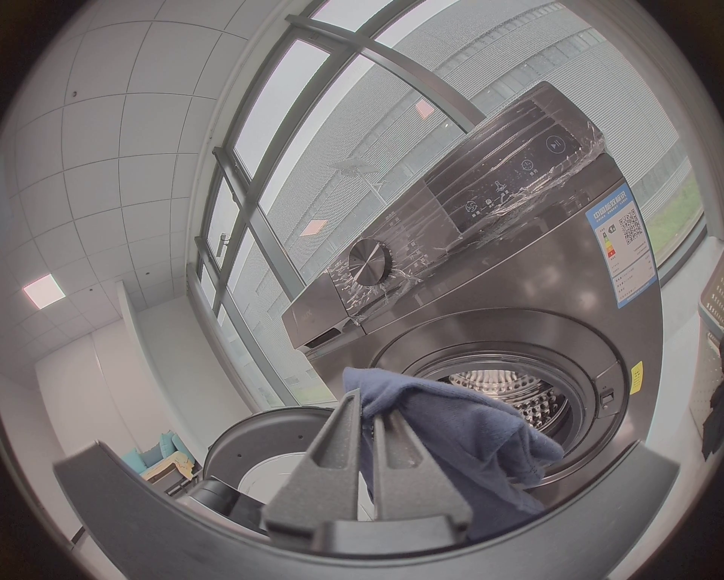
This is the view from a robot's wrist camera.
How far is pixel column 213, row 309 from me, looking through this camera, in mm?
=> 2801 mm
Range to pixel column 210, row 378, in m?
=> 2.725 m
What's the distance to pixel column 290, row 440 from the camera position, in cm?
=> 29.0 cm
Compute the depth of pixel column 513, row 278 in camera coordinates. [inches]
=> 6.6 in
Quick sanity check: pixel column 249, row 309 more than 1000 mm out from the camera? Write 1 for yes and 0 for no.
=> 1
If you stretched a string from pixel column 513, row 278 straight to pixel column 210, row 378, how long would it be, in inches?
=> 162.8 in
